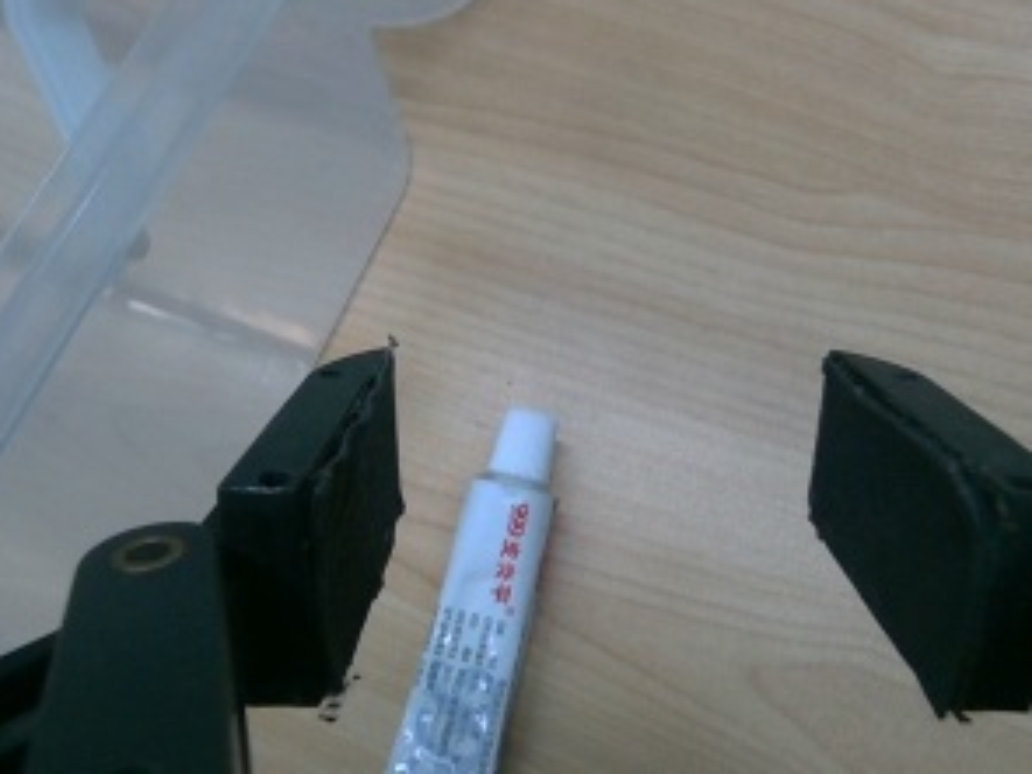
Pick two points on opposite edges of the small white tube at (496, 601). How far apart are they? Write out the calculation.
Real size ~ 2.0 cm
Edges: (443, 586), (530, 612)
Apparent size = sqrt((530 - 443)**2 + (612 - 586)**2) = 91 px
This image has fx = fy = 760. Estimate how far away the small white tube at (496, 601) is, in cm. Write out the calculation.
Distance = focal length * real size / apparent size = 760 * 2.0 / 91 = 16.7 cm
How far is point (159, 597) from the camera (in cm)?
6.1
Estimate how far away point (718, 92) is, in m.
0.228
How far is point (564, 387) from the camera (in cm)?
20.0
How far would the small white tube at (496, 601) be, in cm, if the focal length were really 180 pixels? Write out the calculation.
Distance = focal length * real size / apparent size = 180 * 2.0 / 91 = 4.0 cm
